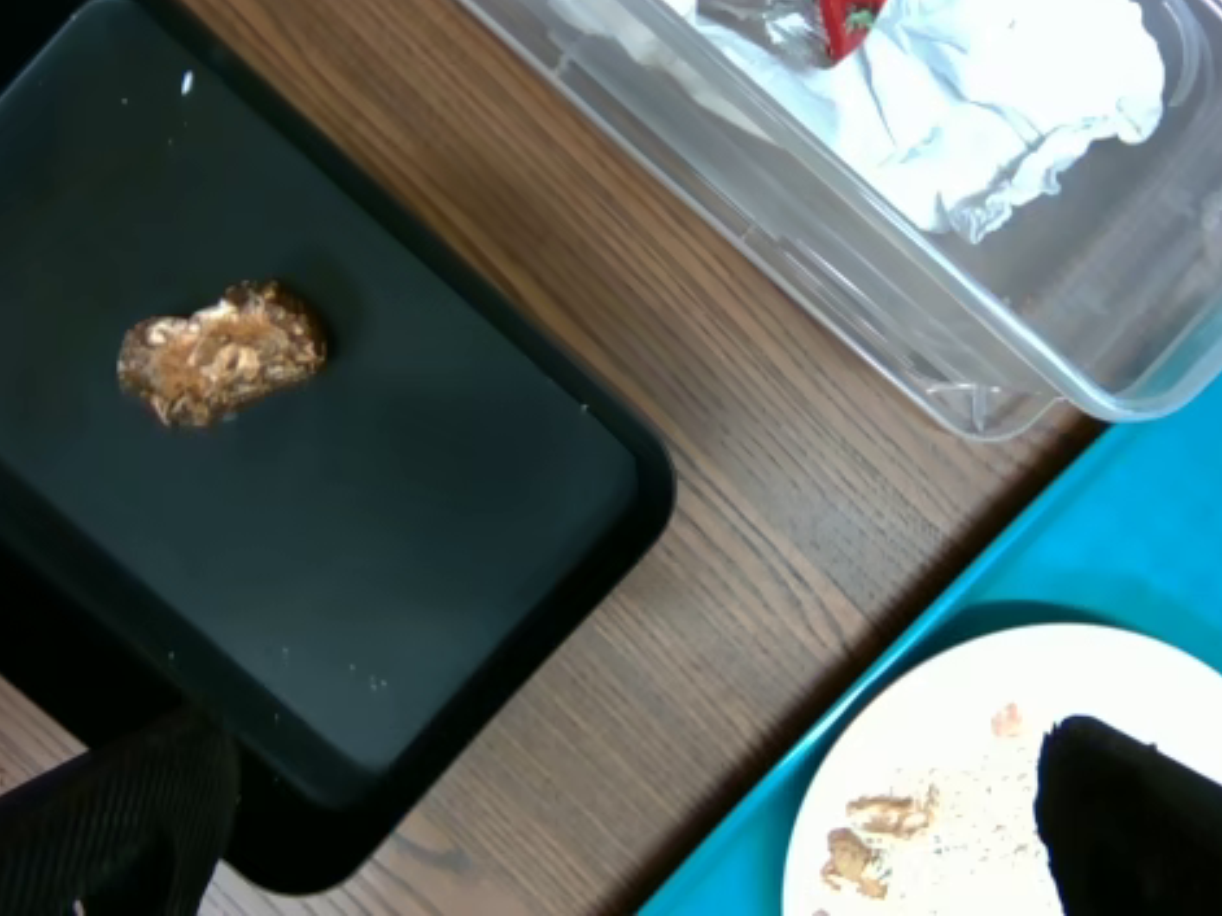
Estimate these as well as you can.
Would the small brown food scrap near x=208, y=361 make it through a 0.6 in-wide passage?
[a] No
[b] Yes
[a] No
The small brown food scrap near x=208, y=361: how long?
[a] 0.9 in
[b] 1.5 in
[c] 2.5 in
[c] 2.5 in
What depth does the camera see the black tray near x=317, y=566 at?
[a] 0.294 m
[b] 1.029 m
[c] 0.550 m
[a] 0.294 m
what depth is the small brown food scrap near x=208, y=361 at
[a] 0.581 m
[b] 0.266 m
[b] 0.266 m
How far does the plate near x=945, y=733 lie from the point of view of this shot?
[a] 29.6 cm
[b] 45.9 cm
[a] 29.6 cm
